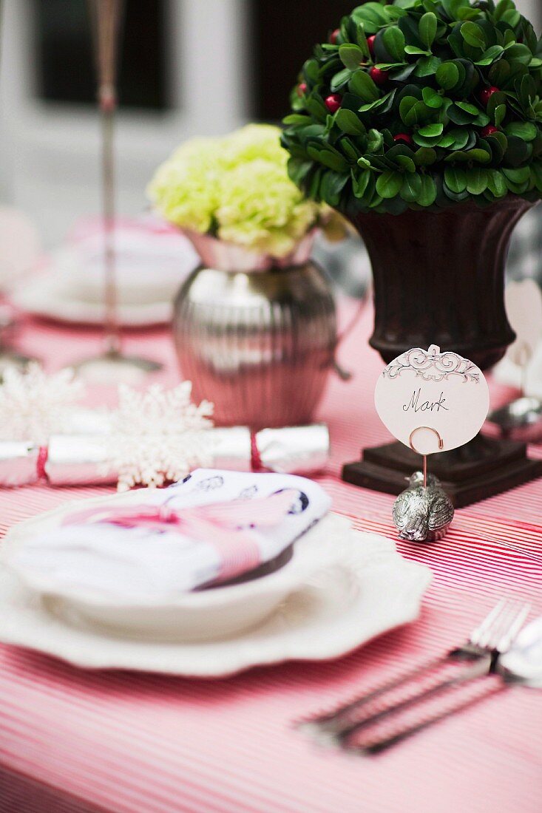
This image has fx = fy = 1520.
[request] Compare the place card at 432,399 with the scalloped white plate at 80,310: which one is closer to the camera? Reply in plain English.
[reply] It looks like the place card is nearer.
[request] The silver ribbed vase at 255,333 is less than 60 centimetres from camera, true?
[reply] Nope.
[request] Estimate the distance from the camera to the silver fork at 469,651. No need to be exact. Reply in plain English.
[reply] Its depth is about 83 centimetres.
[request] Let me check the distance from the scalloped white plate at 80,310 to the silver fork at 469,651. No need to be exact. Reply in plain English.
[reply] Straight line: 84 centimetres.
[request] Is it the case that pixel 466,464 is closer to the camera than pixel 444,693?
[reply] Nope.
